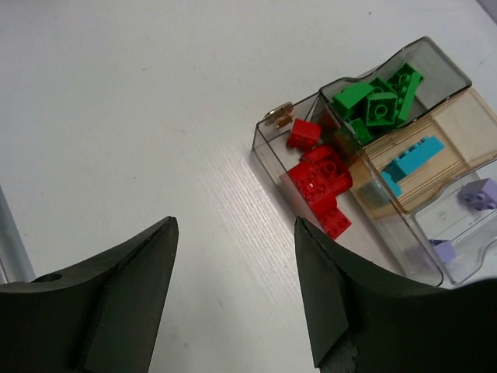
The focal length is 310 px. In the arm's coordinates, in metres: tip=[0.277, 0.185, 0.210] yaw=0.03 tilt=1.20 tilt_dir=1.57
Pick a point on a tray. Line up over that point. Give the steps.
Tray: at (268, 148)
Spot straight below the gripper: (226, 259)
Offset right in the image ≈ 0.038 m
Offset up in the image ≈ 0.110 m
Image right, in the arm's axes = (cos(yaw), sin(yaw)) = (cos(0.03), sin(0.03)) = (1.000, 0.030)
Image up, in the arm's axes = (-sin(yaw), cos(yaw)) = (-0.030, 1.000)
Move = offset right × image right + offset up × image up = 0.038 × (1.000, 0.030) + 0.110 × (-0.030, 1.000) = (0.035, 0.111) m
Goal = tip + move = (0.277, 0.185) + (0.035, 0.111) = (0.312, 0.296) m
Length of the move = √(0.035² + 0.111²) = 0.116 m
Lined up already (within 0.02 m)? 0.116 ≥ 0.02, so no
